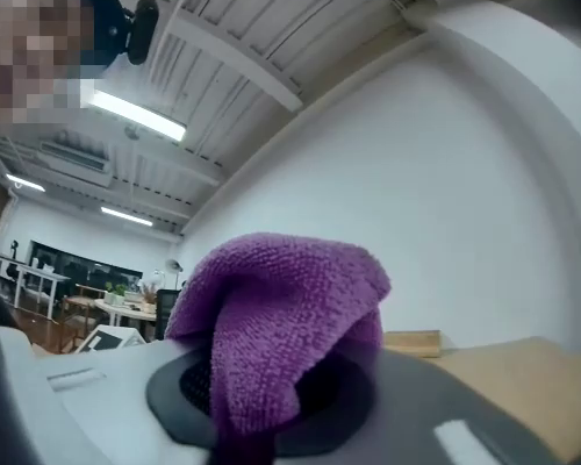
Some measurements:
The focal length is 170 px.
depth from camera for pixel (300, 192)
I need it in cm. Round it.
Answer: 143 cm.
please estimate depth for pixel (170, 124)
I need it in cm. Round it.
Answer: 126 cm.
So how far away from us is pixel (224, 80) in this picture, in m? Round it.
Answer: 1.40 m.
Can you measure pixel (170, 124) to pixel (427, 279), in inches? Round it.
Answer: 85 in.
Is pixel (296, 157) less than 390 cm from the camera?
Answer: Yes.
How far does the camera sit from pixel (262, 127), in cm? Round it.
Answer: 197 cm.
